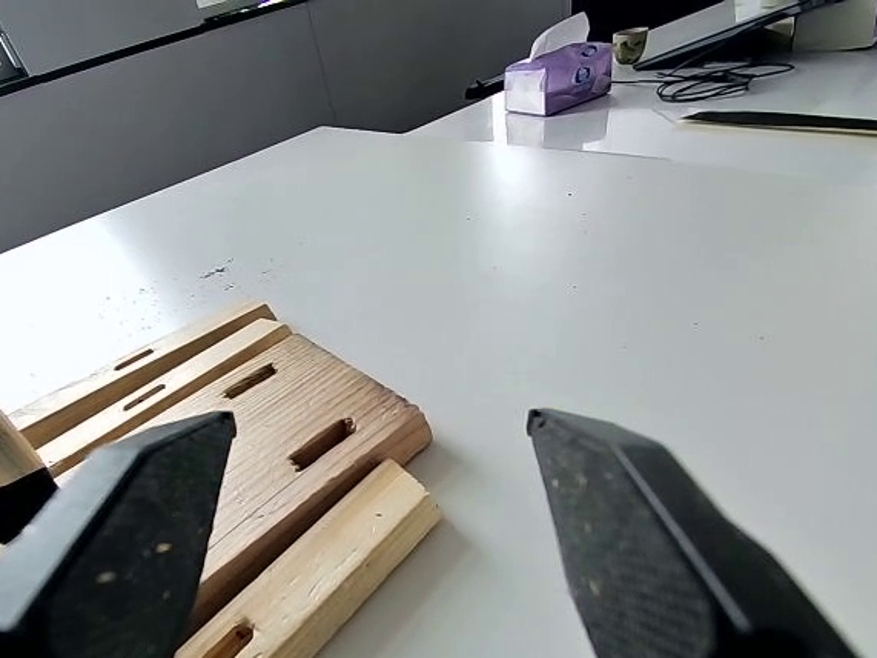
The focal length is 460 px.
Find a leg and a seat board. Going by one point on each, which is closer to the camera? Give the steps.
Leg: pixel (318, 574), depth ≈ 18.3 cm
Seat board: pixel (304, 405), depth ≈ 26.2 cm
Depths: 18.3 < 26.2
Closer to the camera: leg
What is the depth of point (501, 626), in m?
0.17
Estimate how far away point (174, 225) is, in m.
0.66
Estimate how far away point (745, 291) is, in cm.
29.0
